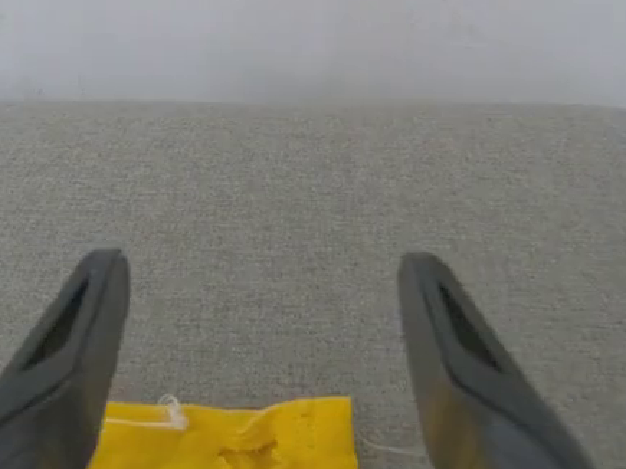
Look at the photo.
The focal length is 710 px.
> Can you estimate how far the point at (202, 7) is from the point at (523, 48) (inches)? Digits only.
9.0
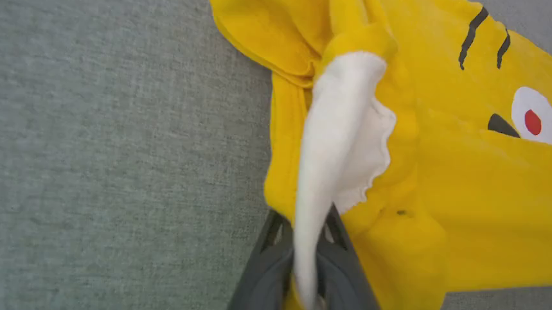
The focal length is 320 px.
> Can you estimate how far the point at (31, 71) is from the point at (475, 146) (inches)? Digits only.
8.3
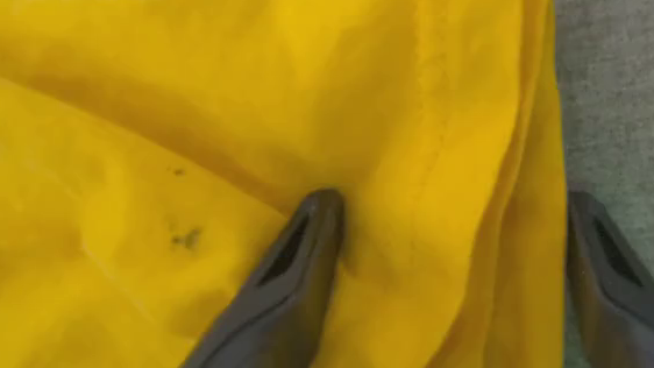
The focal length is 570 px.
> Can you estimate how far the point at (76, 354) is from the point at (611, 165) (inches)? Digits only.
4.0
